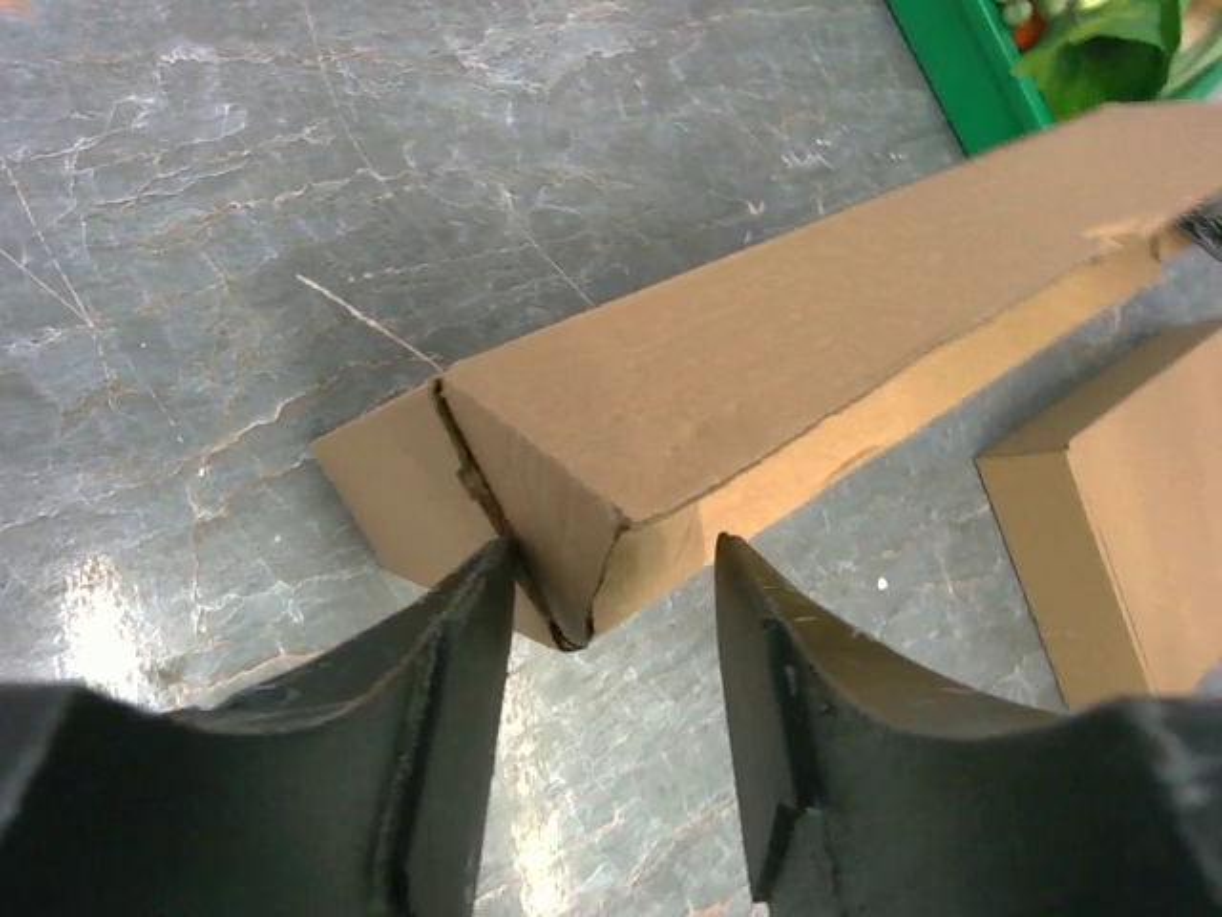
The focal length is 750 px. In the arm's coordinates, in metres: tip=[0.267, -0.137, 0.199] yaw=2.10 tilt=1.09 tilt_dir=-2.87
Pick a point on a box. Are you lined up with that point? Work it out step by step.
Box: pixel (684, 411)
Going straight down, the gripper lands at: (420, 570)
Gap right in the image ≈ 0.009 m
Gap up in the image ≈ 0.027 m
Image right, in the arm's axes = (cos(yaw), sin(yaw)) = (cos(2.10), sin(2.10)) = (-0.505, 0.863)
Image up, in the arm's axes = (-sin(yaw), cos(yaw)) = (-0.863, -0.505)
Move = gap right × image right + gap up × image up = 0.009 × (-0.505, 0.863) + 0.027 × (-0.863, -0.505) = (-0.028, -0.006) m
New position = tip + move = (0.267, -0.137) + (-0.028, -0.006) = (0.239, -0.143) m
Length of the move = √((-0.028)² + (-0.006)²) = 0.029 m
Lined up (within 0.02 m)? 0.029 ≥ 0.02, so no
